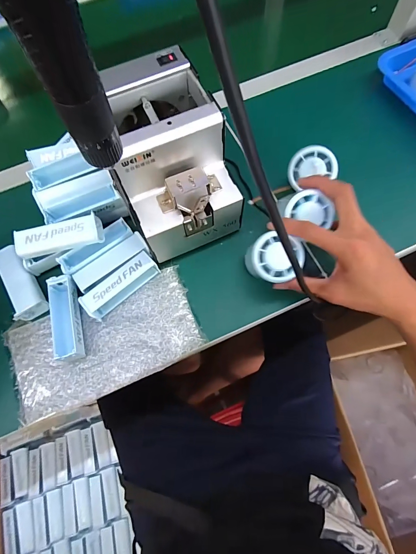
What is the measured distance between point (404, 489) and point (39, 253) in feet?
3.522

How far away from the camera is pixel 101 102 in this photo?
194 mm

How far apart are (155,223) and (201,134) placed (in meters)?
0.106

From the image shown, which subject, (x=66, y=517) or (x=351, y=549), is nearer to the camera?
(x=351, y=549)

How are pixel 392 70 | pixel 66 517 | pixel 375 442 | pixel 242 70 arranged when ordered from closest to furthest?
pixel 392 70
pixel 66 517
pixel 375 442
pixel 242 70

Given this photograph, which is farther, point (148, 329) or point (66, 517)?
point (66, 517)

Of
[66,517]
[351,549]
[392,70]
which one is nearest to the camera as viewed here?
[351,549]

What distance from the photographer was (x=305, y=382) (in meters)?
0.534

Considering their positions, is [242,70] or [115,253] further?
[242,70]

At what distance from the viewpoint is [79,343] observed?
1.131 feet

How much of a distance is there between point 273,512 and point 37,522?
610 millimetres

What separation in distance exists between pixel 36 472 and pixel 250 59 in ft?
4.484

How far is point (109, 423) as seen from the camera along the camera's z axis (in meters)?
0.563

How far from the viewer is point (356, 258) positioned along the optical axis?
0.282 m

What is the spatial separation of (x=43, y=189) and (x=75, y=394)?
0.859 ft

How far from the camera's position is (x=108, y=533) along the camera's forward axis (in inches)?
25.38

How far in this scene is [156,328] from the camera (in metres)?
0.358

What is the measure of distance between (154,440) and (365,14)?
925 millimetres

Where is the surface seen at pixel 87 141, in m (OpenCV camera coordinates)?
(-0.089, -0.100, 0.212)

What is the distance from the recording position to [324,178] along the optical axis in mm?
308

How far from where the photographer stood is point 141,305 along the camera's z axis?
0.371 m

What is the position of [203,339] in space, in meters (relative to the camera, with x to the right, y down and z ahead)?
(-0.005, 0.077, 0.351)

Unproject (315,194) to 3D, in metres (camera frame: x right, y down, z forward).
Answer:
(0.121, -0.093, 0.320)
